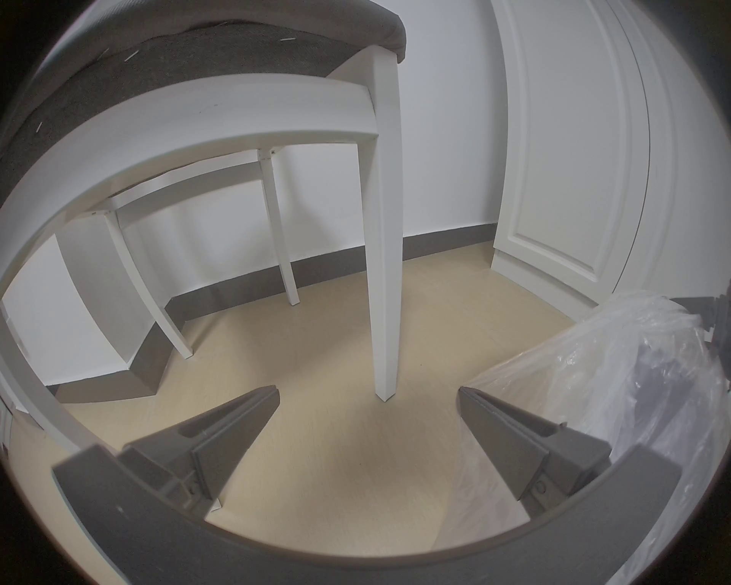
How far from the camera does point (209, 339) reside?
0.445 m

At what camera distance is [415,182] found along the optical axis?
60.3cm

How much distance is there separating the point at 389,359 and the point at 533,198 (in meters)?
0.588

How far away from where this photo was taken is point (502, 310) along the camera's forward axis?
1.542 ft

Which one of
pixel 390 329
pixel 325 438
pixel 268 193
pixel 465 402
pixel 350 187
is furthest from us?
pixel 350 187

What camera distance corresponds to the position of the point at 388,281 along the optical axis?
184mm

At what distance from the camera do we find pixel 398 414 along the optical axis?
11.25 inches

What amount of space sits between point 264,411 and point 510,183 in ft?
2.399

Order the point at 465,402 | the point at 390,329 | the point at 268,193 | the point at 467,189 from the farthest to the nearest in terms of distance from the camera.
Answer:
the point at 467,189, the point at 268,193, the point at 390,329, the point at 465,402

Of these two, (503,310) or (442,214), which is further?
(442,214)

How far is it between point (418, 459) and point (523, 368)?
27.4 cm

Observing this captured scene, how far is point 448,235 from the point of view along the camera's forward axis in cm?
77.3

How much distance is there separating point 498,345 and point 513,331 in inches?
2.87

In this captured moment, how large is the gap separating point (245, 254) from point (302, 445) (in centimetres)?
49.8

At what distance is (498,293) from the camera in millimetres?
531

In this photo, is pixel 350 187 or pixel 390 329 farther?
pixel 350 187

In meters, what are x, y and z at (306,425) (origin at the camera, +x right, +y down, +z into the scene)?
(-0.095, 0.214, 0.278)

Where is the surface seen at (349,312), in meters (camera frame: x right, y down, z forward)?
(-0.040, 0.050, 0.510)

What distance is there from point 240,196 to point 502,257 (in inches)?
32.48

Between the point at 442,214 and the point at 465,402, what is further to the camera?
the point at 442,214

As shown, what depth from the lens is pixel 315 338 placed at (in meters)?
0.443

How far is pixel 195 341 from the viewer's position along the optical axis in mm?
438

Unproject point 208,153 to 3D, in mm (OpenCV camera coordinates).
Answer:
(-78, -70, 69)
